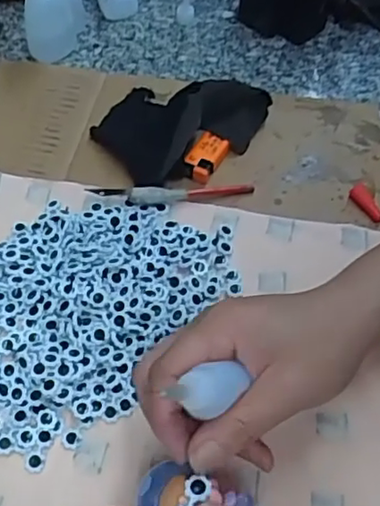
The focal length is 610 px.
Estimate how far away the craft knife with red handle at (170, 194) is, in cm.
44.8
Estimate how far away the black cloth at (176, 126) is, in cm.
47.0
